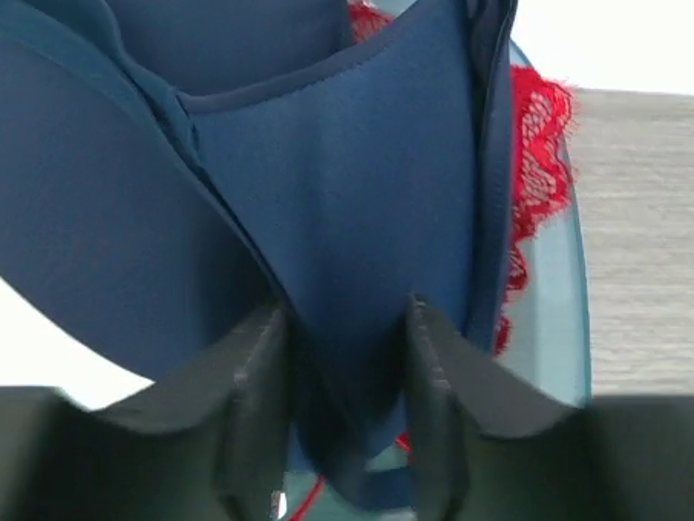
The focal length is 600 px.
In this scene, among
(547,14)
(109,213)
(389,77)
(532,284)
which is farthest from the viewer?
(547,14)

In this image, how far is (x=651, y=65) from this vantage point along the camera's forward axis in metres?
0.270

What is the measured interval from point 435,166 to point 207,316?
0.068 metres

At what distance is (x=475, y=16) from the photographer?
149 mm

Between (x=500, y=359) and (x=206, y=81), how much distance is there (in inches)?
4.93

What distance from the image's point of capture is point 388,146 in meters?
0.134

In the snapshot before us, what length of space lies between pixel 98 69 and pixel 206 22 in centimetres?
3.5

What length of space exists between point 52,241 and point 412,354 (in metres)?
0.100

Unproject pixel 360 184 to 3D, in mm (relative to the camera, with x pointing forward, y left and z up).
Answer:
(131, -3, 17)

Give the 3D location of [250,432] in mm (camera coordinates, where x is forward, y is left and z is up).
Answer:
(80, 13, -23)

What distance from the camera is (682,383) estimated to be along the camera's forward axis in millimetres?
262

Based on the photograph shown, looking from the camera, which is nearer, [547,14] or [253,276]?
[253,276]

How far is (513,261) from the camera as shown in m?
0.192

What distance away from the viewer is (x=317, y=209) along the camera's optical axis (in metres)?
0.126

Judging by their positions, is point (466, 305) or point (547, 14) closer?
point (466, 305)

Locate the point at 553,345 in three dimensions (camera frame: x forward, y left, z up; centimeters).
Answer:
(19.0, -6.6, -2.7)

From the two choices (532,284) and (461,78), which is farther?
(532,284)

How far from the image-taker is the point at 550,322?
0.191 metres

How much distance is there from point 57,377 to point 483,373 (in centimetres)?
12.8

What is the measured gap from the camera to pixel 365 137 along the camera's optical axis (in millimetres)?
131

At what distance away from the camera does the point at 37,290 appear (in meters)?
0.155

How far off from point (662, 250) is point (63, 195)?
0.249m

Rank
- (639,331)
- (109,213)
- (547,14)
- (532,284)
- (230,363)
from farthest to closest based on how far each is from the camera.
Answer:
(639,331) > (547,14) > (532,284) > (109,213) > (230,363)
